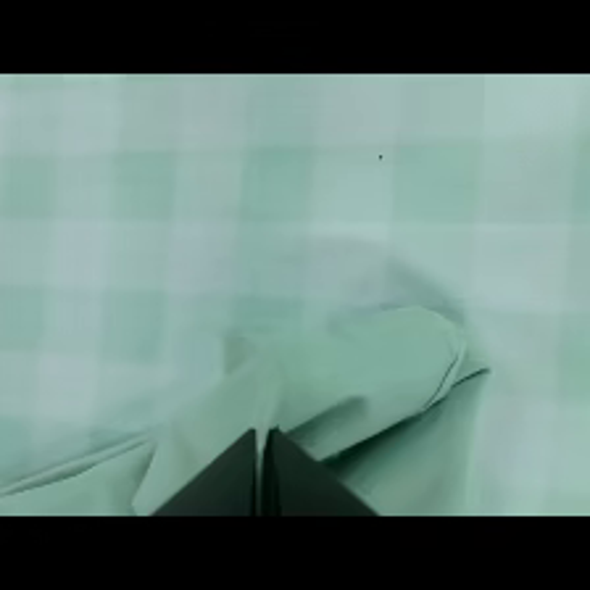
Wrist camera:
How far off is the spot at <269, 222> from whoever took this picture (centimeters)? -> The spot at <269, 222> sits about 30.8 cm away.
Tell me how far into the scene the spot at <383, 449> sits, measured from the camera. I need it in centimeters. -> It's 28.5 cm away.
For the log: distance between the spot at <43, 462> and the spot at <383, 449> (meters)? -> Straight line: 0.194 m.
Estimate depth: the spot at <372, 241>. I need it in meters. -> The depth is 0.291 m.
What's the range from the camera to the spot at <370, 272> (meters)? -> It's 0.290 m away.
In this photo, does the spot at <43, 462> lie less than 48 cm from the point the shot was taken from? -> yep
